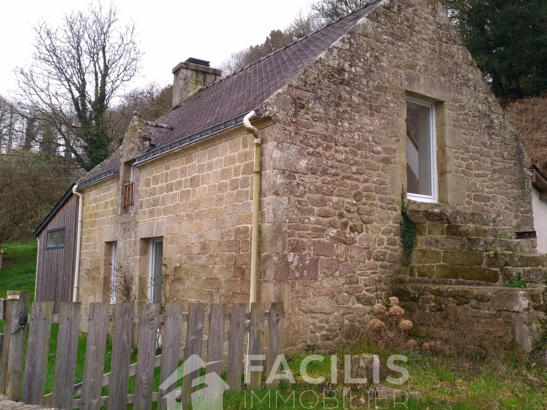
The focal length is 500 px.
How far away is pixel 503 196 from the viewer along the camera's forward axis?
948 centimetres

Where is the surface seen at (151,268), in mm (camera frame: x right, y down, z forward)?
(-2306, 1202, 9590)

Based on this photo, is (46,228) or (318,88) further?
(46,228)

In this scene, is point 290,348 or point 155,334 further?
point 290,348

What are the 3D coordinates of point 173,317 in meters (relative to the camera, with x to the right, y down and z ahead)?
(-0.97, 1.10, 4.92)

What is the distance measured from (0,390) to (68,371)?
619 millimetres

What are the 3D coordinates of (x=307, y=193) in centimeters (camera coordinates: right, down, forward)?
(46, -16, 690)

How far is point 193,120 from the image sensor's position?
10222 mm

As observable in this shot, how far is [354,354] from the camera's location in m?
5.97

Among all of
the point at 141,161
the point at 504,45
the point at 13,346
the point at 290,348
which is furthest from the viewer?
the point at 504,45

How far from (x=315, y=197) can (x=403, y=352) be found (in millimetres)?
2333

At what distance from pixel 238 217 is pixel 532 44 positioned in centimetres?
1814

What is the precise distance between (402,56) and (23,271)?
18482 mm

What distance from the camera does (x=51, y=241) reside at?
14202 millimetres

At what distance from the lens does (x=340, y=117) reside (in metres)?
7.38

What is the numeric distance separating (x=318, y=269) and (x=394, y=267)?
154 cm

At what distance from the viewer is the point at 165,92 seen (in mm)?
26881

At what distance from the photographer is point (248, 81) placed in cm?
1000

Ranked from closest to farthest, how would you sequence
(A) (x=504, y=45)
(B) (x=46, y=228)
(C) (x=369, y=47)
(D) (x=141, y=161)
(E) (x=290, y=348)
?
(E) (x=290, y=348) < (C) (x=369, y=47) < (D) (x=141, y=161) < (B) (x=46, y=228) < (A) (x=504, y=45)

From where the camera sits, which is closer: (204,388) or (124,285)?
(204,388)

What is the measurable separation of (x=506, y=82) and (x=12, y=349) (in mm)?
21968

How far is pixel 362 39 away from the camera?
7.77m

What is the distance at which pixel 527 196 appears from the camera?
32.4 ft
